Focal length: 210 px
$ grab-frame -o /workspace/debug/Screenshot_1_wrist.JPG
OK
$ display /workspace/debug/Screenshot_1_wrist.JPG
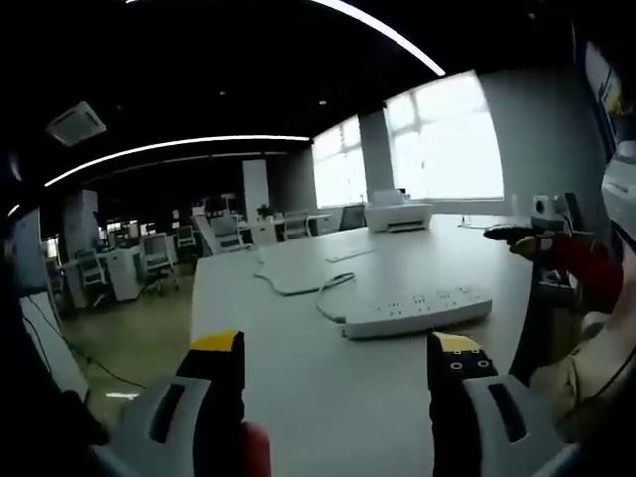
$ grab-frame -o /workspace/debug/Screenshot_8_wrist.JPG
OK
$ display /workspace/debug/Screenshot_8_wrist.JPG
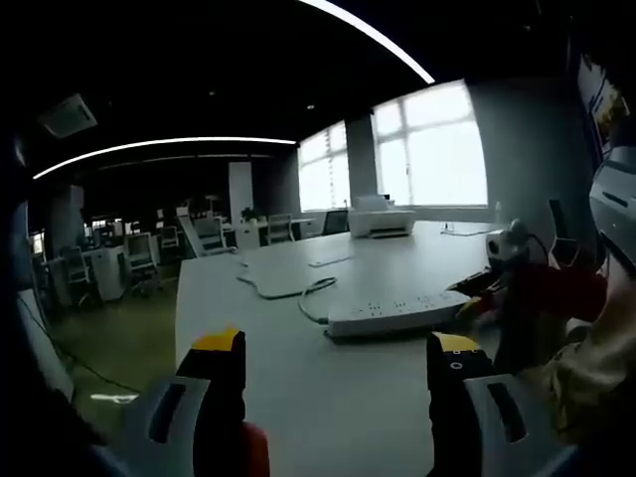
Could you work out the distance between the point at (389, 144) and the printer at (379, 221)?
~2.38 m
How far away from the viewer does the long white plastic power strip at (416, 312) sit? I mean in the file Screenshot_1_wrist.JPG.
~0.26 m
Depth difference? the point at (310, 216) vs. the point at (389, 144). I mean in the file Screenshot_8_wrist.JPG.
~1.75 m
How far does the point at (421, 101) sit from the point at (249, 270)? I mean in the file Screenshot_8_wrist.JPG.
~3.26 m
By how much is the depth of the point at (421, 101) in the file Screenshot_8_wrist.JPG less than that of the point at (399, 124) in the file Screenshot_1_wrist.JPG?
0.48 m
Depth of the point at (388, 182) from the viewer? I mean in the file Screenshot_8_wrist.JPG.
~3.26 m
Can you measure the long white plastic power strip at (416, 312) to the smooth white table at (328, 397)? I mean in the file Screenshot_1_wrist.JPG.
~0.16 m
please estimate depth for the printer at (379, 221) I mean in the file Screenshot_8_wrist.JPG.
~1.30 m
